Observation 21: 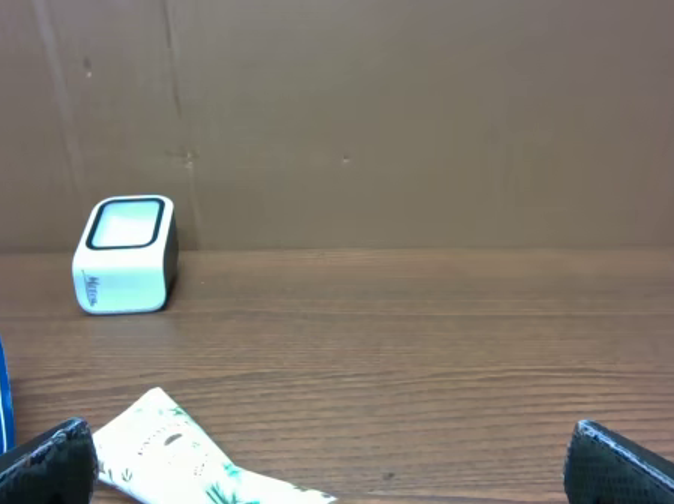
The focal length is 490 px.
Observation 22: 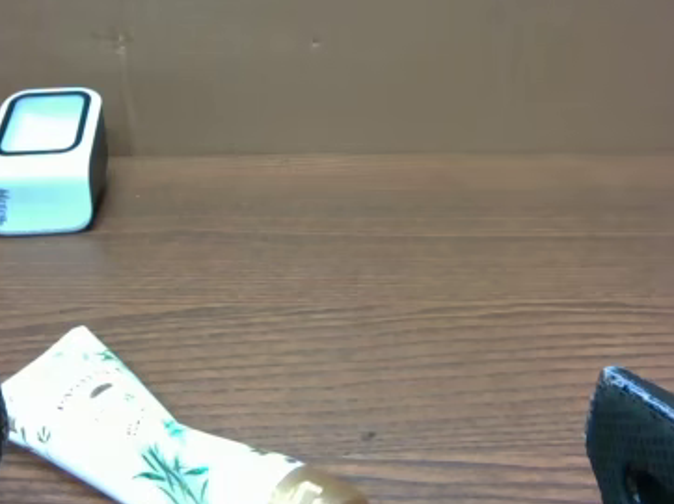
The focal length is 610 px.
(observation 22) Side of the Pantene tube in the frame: left.
